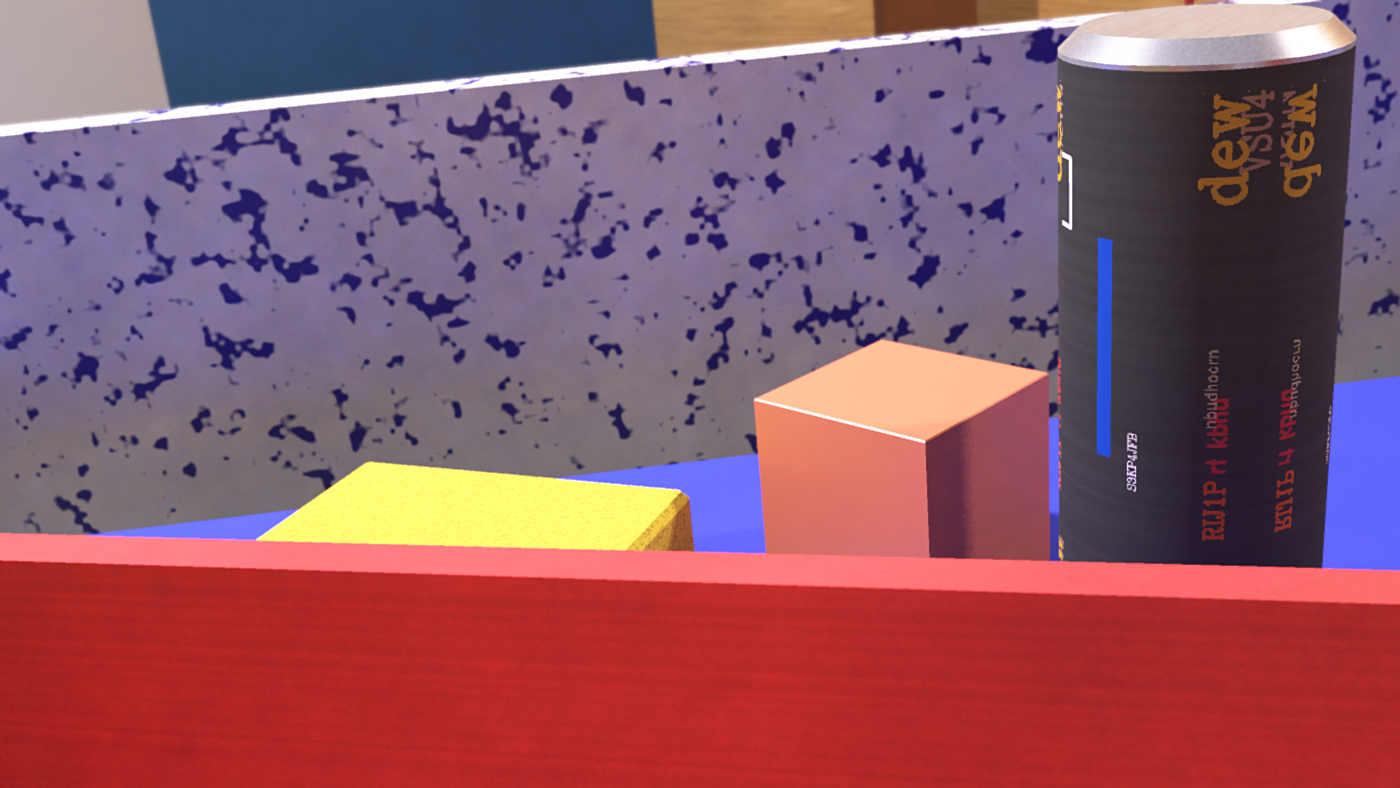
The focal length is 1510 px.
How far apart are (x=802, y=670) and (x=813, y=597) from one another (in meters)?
0.012

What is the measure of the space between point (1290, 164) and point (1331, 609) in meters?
0.100

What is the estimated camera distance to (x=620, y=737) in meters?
0.229

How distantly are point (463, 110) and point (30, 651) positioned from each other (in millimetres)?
276

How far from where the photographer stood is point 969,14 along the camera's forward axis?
227.0 cm

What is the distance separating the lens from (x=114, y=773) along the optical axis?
0.837 ft

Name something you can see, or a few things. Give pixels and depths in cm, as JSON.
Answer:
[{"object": "can", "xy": [1200, 282], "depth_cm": 27.4}]

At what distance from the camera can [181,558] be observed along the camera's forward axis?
0.239m

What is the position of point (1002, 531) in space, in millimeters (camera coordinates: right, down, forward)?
(71, 32, 353)

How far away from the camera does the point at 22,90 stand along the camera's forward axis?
10.653 feet

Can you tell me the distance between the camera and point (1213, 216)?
0.269m

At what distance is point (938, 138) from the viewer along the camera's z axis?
0.508 meters

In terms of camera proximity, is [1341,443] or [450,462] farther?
[450,462]

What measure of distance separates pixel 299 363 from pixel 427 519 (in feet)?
0.561

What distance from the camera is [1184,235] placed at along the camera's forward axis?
0.272 m

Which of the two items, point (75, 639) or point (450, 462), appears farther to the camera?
point (450, 462)

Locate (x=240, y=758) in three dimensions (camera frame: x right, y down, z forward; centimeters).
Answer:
(-7.5, 6.0, 24.8)

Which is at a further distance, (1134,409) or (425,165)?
(425,165)
